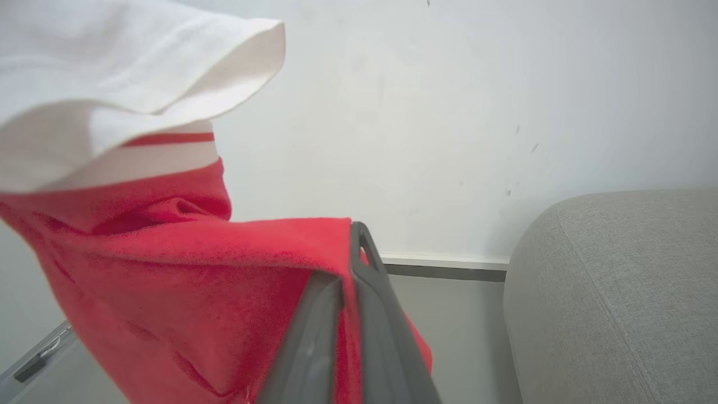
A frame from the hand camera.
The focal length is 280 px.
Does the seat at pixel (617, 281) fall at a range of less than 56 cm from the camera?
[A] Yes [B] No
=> A
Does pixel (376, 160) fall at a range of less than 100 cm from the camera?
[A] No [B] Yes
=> B
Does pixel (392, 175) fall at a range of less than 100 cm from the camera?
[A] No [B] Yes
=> B
